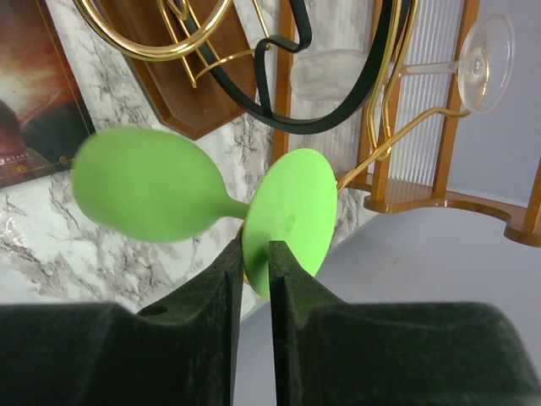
From where the picture was taken, the spot at (40,160) is about 30.7 cm away.
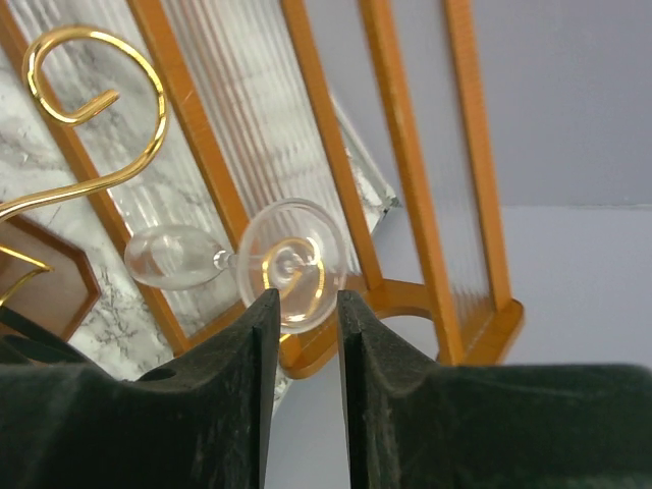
From where the picture was taken, the spot at (449,111) is about 26.3 cm away.
